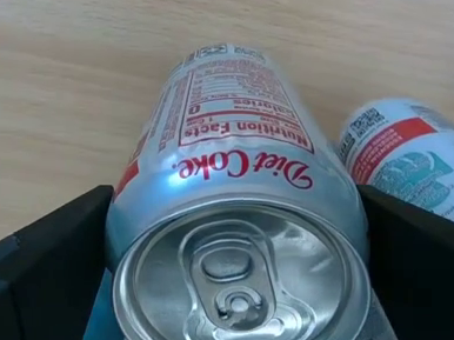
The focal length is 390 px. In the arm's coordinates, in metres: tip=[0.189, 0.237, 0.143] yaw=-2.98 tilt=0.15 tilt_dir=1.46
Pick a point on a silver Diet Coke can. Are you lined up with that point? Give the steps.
Silver Diet Coke can: at (234, 242)
Where the gripper would land: (238, 207)
Error right in the image ≈ -0.003 m
Error up in the image ≈ 0.013 m (measured parallel to the ground, though from here the point appears below the landing spot)
Image right, in the arm's axes = (cos(yaw), sin(yaw)) = (cos(-2.98), sin(-2.98)) = (-0.987, -0.161)
Image up, in the arm's axes = (-sin(yaw), cos(yaw)) = (0.161, -0.987)
Move = error right × image right + error up × image up = -0.003 × (-0.987, -0.161) + 0.013 × (0.161, -0.987) = (0.005, -0.012) m
New position = tip + move = (0.189, 0.237) + (0.005, -0.012) = (0.194, 0.225) m
Distance to move = √(0.005² + (-0.012)²) = 0.013 m
Lined up (within 0.02 m)? 0.013 < 0.02, so yes
